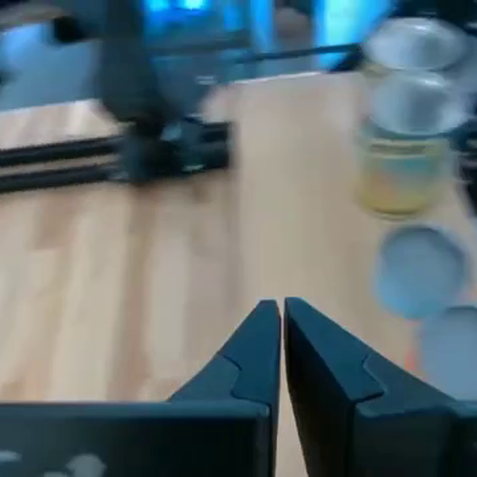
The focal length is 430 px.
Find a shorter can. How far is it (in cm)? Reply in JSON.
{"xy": [418, 113], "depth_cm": 28.6}
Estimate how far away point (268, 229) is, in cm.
36.4
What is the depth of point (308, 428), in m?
0.080
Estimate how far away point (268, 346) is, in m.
0.078
